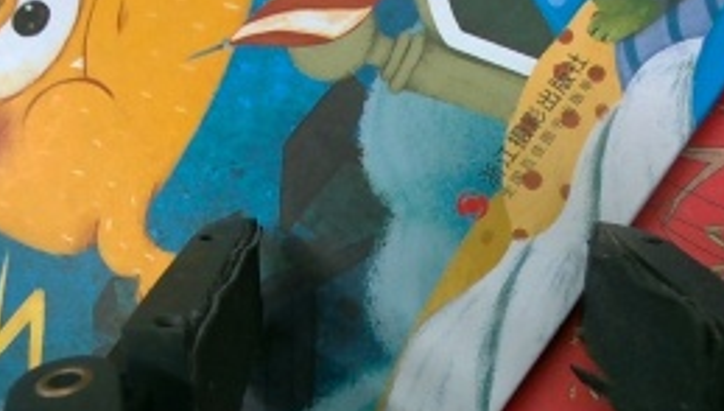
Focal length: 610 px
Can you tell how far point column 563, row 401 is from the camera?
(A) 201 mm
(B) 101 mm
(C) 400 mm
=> (B) 101 mm
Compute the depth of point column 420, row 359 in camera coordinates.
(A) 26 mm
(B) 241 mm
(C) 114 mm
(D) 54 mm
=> (C) 114 mm
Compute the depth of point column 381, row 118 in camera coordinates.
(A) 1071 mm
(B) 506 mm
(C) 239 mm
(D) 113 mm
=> (D) 113 mm
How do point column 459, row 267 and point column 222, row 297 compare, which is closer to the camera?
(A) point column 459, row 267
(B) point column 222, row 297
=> (B) point column 222, row 297
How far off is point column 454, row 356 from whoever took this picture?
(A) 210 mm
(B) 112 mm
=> (B) 112 mm
